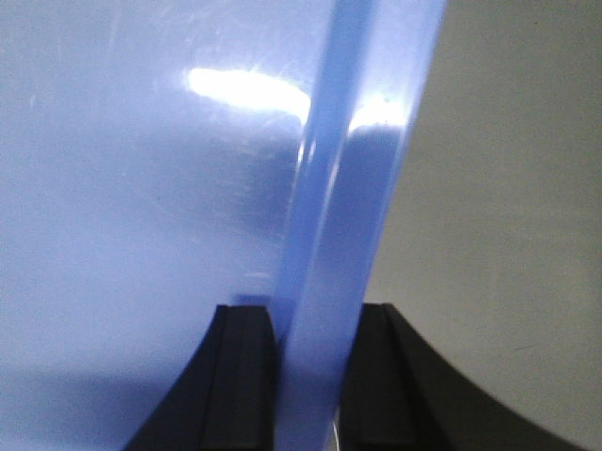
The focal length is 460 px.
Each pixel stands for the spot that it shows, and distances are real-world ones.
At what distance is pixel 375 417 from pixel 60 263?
0.327 ft

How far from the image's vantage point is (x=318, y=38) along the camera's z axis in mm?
121

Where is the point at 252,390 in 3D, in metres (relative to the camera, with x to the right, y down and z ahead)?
(-0.008, 0.030, 0.078)

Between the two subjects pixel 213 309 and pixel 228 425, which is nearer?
pixel 228 425

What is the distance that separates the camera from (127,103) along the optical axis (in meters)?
0.12

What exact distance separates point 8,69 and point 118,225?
0.05 m

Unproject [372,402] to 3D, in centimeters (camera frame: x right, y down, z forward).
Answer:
(1.2, 3.3, 7.9)

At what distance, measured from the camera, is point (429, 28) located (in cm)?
8.8

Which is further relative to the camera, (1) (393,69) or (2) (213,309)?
(2) (213,309)

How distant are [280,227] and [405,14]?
68 mm

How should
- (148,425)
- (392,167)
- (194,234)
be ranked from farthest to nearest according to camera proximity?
(194,234) → (392,167) → (148,425)

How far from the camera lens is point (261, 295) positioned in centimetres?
13.8

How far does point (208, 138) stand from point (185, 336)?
0.196ft

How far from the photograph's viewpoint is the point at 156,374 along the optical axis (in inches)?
5.57

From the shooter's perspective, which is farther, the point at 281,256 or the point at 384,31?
the point at 281,256

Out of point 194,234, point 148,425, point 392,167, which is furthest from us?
point 194,234

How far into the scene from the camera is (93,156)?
127 mm

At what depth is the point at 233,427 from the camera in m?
0.07

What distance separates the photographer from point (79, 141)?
12.6cm

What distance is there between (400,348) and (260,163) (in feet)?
0.21

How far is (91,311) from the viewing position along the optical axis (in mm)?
135

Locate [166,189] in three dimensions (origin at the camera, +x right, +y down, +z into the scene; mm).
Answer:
(-37, -6, 130)

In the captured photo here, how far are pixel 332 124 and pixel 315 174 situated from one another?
0.02m
